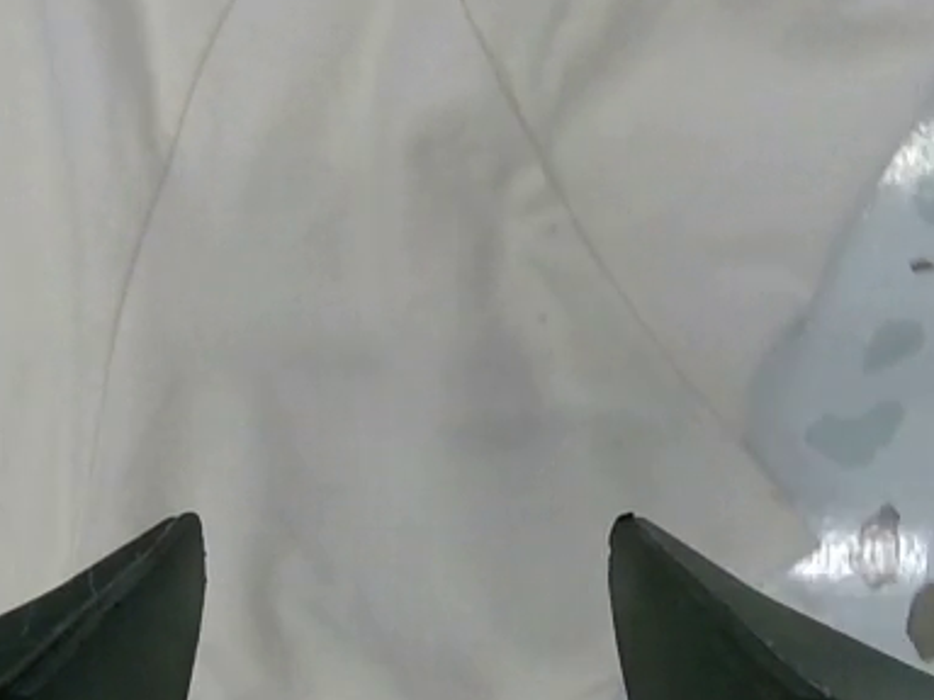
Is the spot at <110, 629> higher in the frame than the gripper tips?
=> no
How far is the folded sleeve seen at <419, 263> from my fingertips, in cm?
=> approximately 9.8 cm
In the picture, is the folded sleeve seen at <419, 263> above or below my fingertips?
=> above
